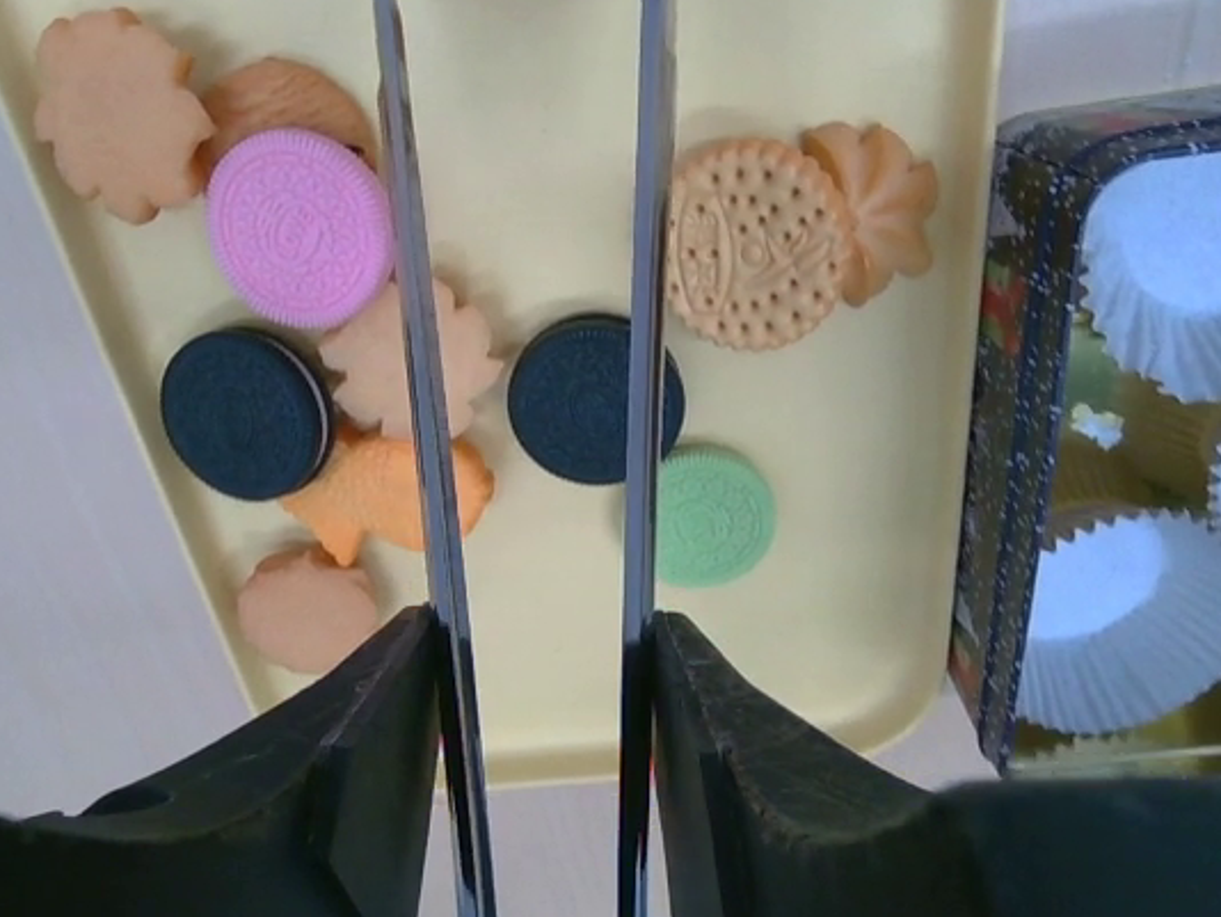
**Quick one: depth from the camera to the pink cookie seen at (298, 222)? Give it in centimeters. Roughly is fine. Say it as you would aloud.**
twenty centimetres

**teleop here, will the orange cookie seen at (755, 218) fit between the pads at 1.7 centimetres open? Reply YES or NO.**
NO

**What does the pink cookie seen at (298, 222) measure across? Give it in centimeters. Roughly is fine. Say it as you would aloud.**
four centimetres

